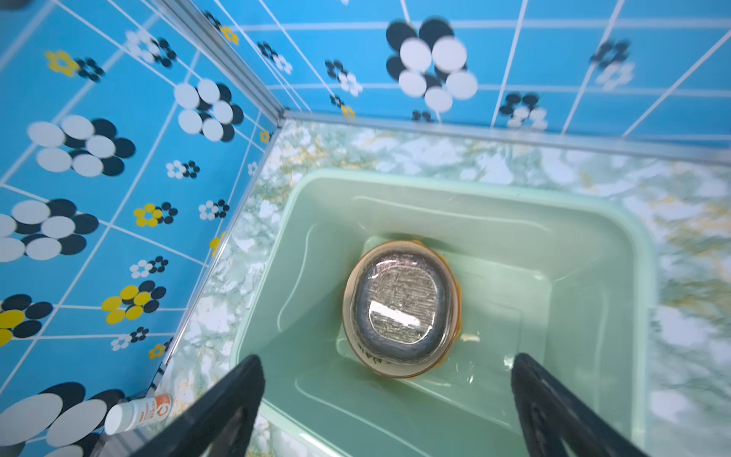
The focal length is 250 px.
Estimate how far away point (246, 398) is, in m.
0.081
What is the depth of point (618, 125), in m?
0.407
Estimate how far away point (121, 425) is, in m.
0.439
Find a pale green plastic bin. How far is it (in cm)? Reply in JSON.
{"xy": [549, 256], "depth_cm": 30.5}
